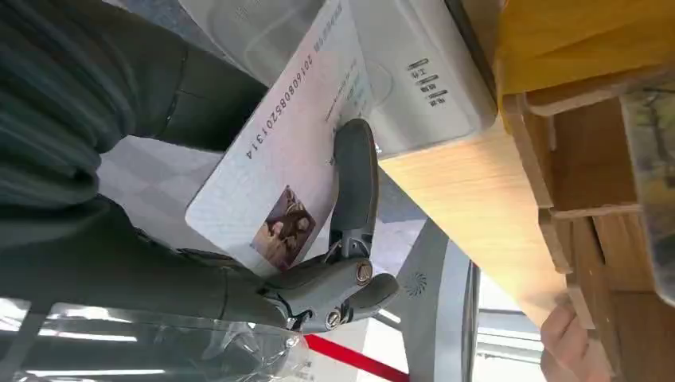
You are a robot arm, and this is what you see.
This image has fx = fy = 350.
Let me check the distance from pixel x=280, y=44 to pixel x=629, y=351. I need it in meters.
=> 0.191 meters or so.
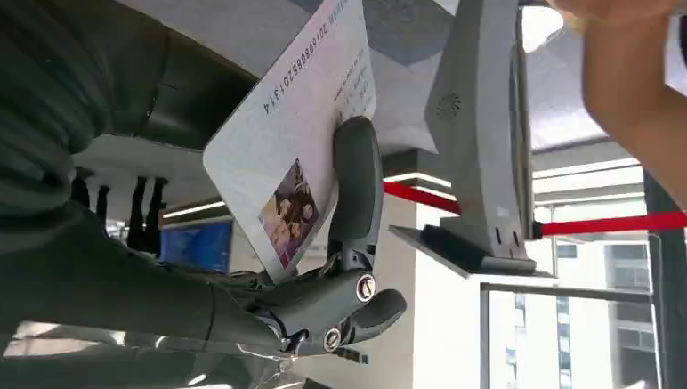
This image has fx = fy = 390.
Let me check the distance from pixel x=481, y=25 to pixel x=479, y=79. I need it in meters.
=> 0.184 meters or so.
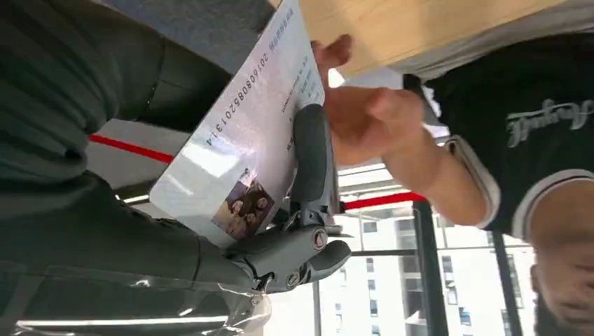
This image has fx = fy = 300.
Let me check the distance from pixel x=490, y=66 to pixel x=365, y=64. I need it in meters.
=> 0.357 meters or so.
